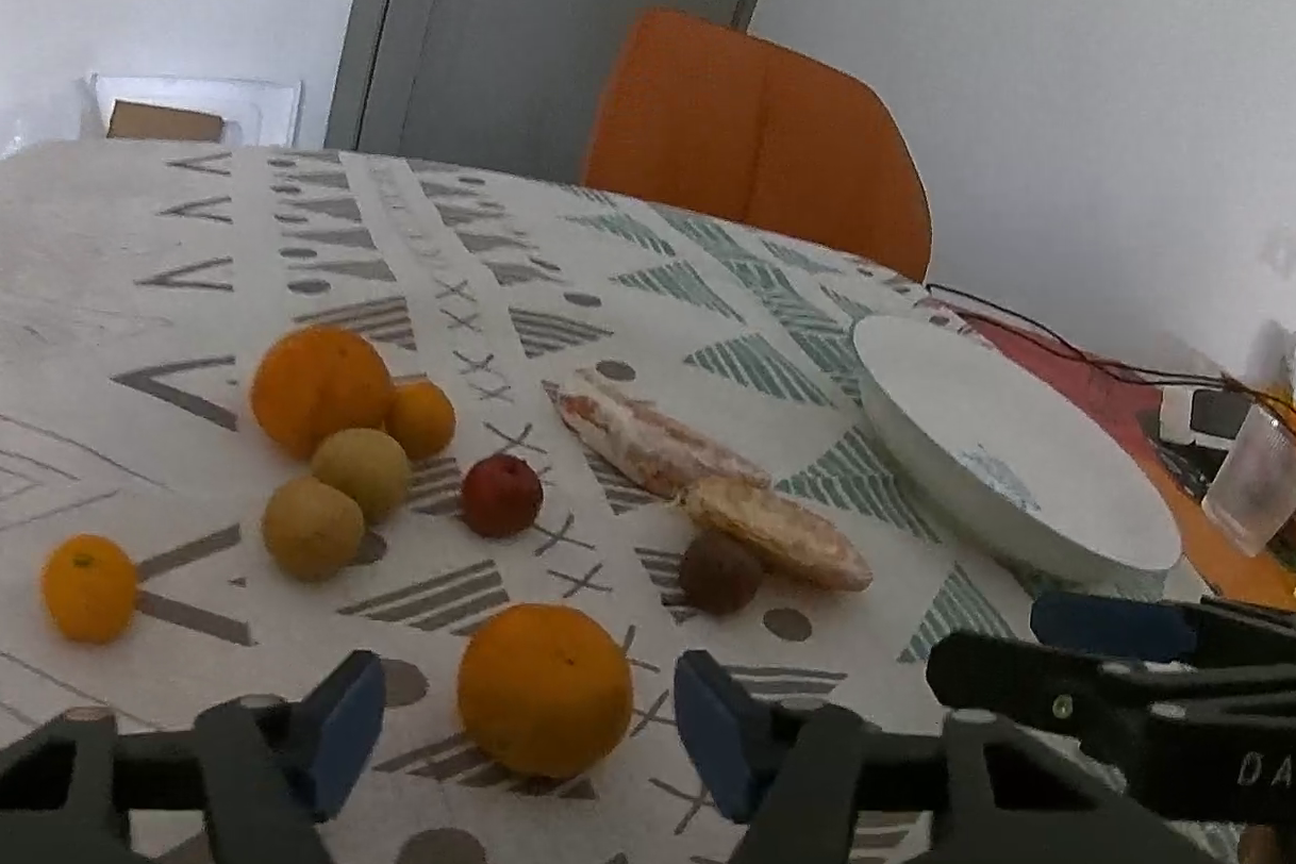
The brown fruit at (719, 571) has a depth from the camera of 0.226 m.
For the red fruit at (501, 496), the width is 0.025 m.
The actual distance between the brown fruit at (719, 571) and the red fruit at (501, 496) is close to 0.067 m.
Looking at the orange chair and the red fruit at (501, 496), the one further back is the orange chair.
